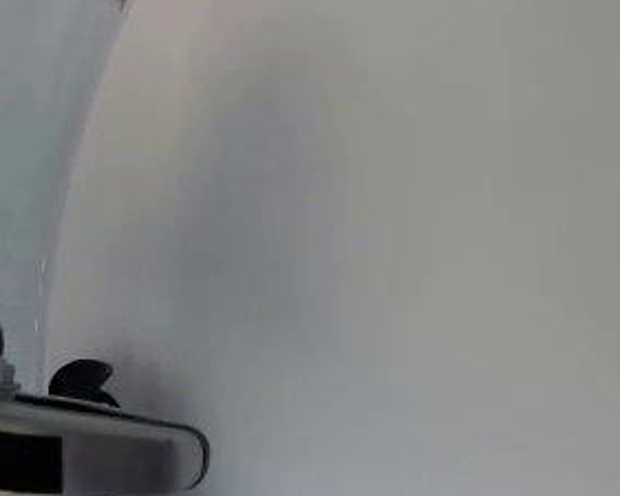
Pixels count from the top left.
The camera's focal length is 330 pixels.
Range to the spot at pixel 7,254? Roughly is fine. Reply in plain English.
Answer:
The spot at pixel 7,254 sits 809 mm from the camera.
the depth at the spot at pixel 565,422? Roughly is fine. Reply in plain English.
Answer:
Looking through the camera, the spot at pixel 565,422 is about 257 mm away.
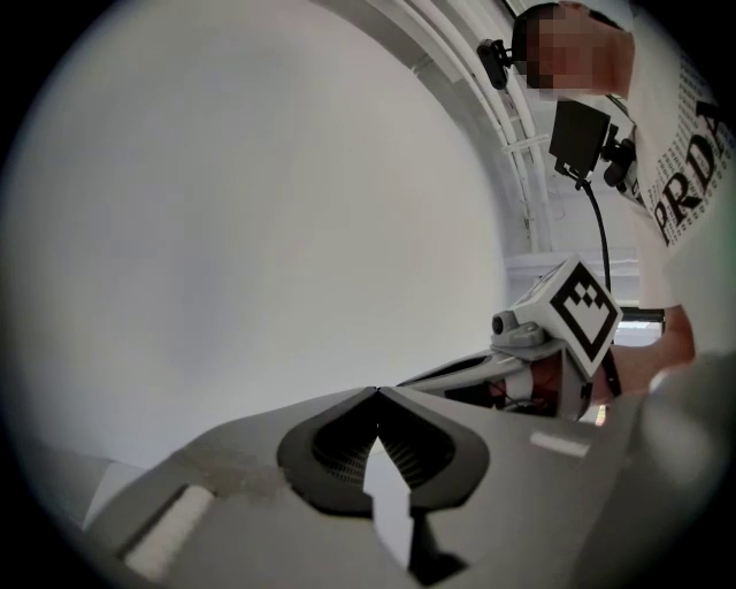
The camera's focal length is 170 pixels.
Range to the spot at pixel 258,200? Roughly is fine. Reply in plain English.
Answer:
The spot at pixel 258,200 sits 270 mm from the camera.
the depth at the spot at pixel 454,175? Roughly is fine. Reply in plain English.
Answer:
Looking through the camera, the spot at pixel 454,175 is about 800 mm away.
